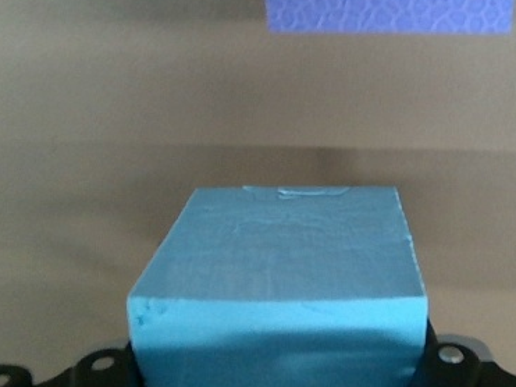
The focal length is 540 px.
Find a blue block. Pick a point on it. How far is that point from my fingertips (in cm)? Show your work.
Where the fingertips would meet: at (293, 311), depth ≈ 16.4 cm
Blue block: at (277, 308), depth ≈ 11.5 cm
Forward = object depth − fingertip depth = 11.5 − 16.4 = -4.9 cm
Right of the fingertips ≈ 0.0 cm
Down from the fingertips ≈ -1.8 cm
Total distance = √(forward² + right² + down²) = √((-4.9)² + 0.0² + (-1.8)²) = 5.2 cm
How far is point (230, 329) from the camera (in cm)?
11.6
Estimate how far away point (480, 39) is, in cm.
18.2
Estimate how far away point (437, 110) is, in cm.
19.1
